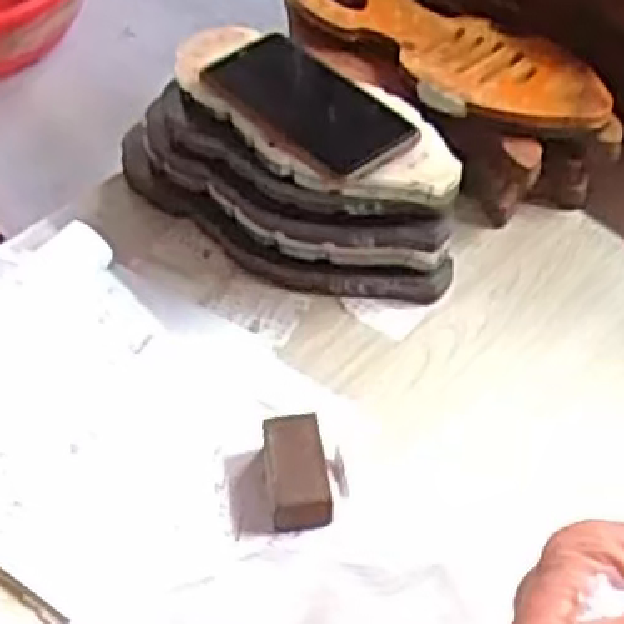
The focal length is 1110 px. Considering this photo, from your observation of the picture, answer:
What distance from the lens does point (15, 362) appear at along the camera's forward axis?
0.777m

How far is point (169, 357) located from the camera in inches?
30.98

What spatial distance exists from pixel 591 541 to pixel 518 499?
1.481 feet

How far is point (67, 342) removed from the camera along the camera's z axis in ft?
2.606

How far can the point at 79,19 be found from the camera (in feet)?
4.911

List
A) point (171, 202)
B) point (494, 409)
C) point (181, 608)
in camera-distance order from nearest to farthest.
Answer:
point (181, 608), point (494, 409), point (171, 202)

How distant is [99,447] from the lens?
0.742 m

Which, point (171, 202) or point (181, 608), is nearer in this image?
point (181, 608)

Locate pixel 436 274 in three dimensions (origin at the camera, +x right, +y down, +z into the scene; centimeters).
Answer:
(8.9, -2.7, 79.6)

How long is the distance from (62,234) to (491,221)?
0.328 metres

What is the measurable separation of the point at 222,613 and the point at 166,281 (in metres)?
0.270

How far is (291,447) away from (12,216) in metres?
0.753

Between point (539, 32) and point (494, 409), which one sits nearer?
point (494, 409)

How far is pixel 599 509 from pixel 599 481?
0.019 meters

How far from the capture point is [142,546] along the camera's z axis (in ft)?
2.283

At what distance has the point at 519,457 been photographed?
2.418ft

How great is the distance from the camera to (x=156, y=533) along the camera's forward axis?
70.1cm

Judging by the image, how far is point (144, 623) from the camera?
2.184 feet

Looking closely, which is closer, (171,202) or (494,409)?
(494,409)

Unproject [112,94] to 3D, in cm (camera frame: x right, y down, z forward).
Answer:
(-27.9, -30.4, 154.2)

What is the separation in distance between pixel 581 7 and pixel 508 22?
0.266 feet

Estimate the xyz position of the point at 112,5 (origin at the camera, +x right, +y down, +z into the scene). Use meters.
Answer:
(-0.282, -0.432, 1.557)

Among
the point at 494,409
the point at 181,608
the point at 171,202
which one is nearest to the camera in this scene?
the point at 181,608
